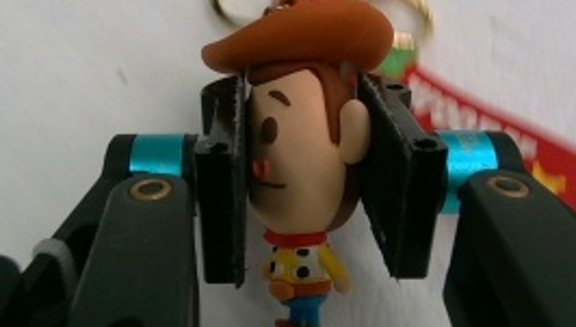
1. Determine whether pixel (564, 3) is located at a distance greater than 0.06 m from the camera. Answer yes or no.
Yes.
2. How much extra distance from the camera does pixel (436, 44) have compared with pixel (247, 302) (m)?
0.024
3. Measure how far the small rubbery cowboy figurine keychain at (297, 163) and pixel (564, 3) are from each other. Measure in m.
0.102
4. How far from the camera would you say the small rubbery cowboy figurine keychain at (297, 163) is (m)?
0.093
